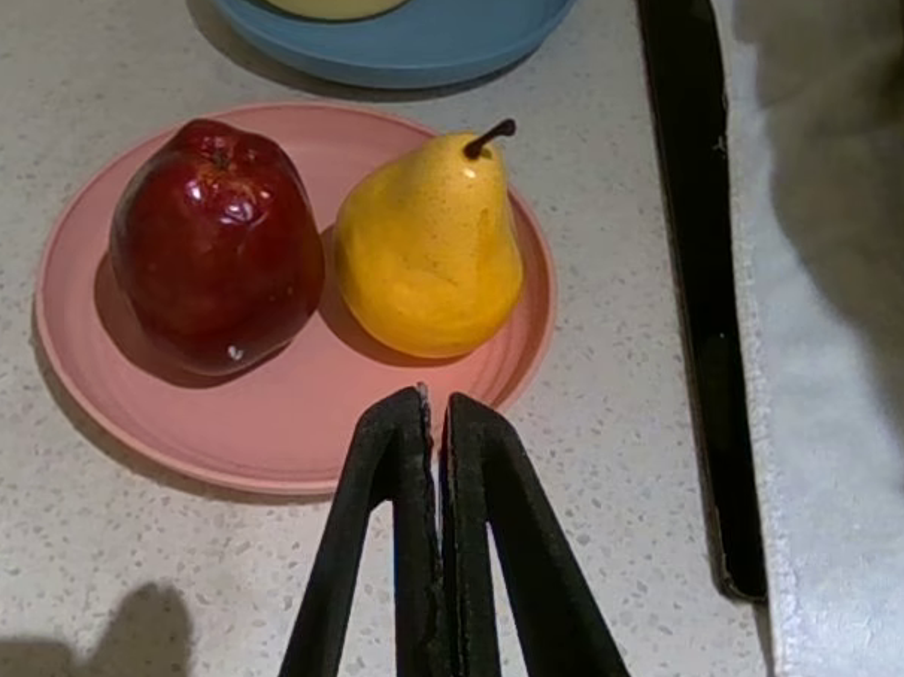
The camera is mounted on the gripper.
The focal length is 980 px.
With pixel x increasing to the right, is the pink plate seen at column 249, row 433's x-coordinate minus the image centre's x negative or positive?
Negative.
Suppose the arm on whichever side of the frame is closer handles the pink plate seen at column 249, row 433. Is that the left-side arm?
Yes.
